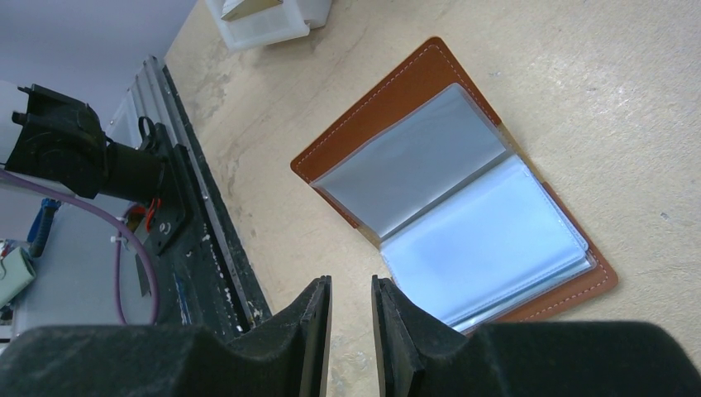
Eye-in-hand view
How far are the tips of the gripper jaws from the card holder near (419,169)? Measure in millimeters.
77 millimeters
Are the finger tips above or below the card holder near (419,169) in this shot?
below
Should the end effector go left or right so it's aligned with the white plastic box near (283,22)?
left
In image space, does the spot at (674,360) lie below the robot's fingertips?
yes
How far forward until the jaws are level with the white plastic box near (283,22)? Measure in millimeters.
261 millimeters
